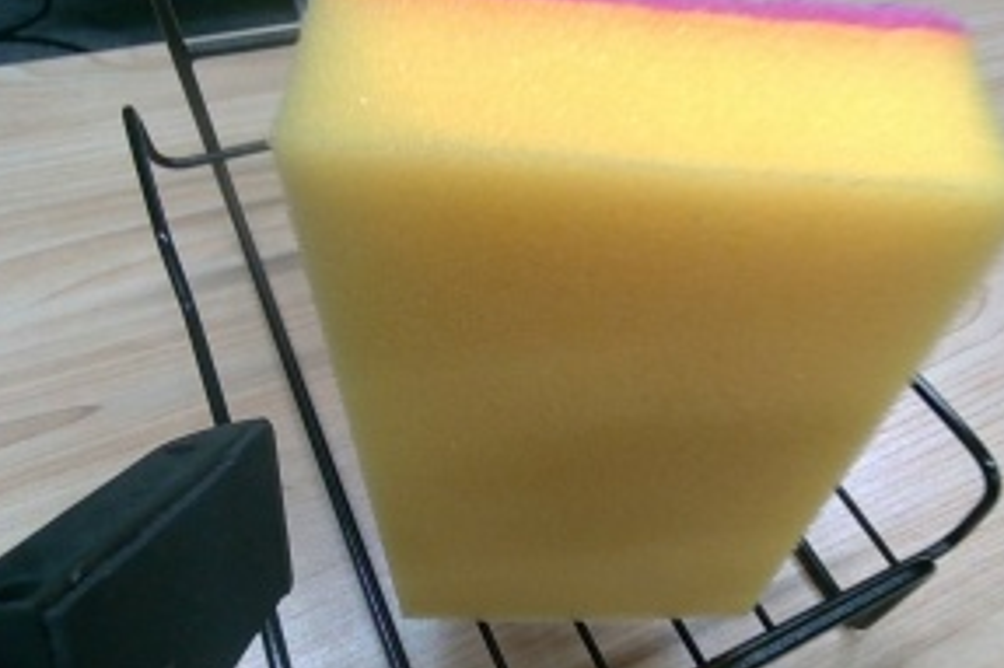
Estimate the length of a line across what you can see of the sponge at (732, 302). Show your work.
Physical span ≈ 6.7 cm
Edges: (316, 302), (960, 302)
Span in pixels = 960 - 316 = 644 px
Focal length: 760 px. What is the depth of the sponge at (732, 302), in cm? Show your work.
Distance = focal length × physical span / span in pixels = 760 × 6.7 / 644 = 7.9 cm
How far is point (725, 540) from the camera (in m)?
0.123
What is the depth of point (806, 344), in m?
0.085
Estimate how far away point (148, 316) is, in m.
0.228
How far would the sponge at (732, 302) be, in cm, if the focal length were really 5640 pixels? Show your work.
Distance = focal length × physical span / span in pixels = 5640 × 6.7 / 644 = 58.7 cm
